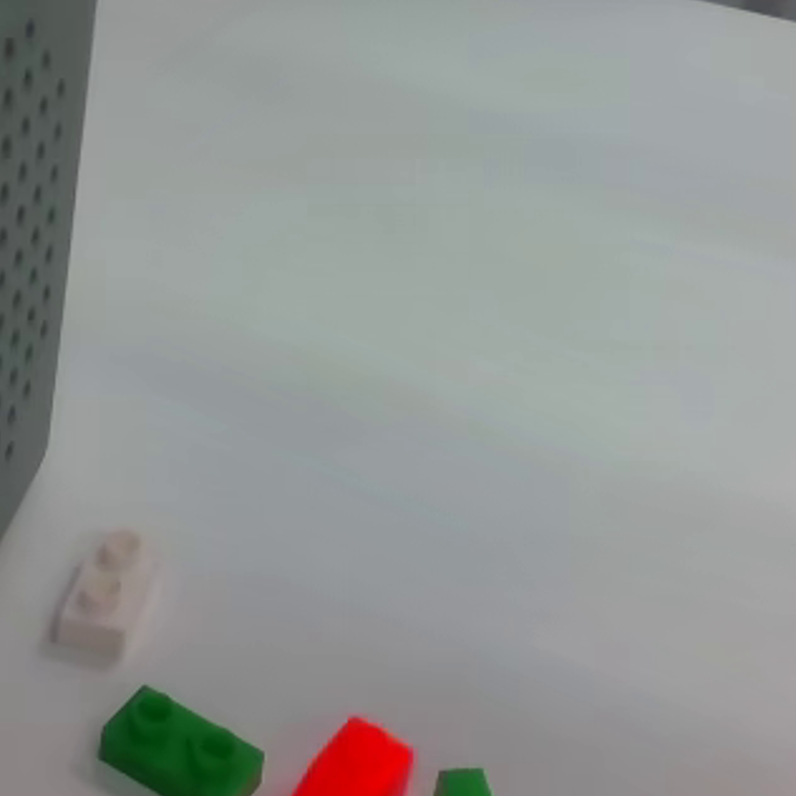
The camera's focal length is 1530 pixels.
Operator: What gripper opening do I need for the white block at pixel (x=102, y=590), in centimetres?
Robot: 1.7cm
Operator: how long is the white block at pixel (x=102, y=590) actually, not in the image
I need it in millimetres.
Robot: 32mm
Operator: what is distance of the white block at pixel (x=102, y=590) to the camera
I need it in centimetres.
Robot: 35.0cm
